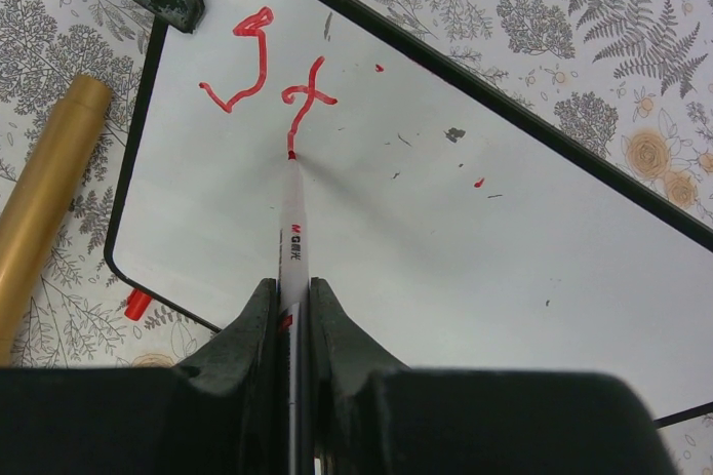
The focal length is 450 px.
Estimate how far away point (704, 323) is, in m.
0.184
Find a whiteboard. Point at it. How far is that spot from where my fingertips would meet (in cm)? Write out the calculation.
Where the fingertips would meet: at (294, 288), depth ≈ 14.9 cm
Whiteboard: at (514, 274), depth ≈ 19.4 cm
Ahead = object depth - fingertip depth = 19.4 - 14.9 = 4.5 cm
Right of the fingertips ≈ 9.7 cm
Down from the fingertips ≈ 0.0 cm
Distance = √(ahead² + right² + down²) = √(4.5² + 9.7² + 0.0²) = 10.7 cm
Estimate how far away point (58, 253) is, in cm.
29.8
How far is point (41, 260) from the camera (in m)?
0.277
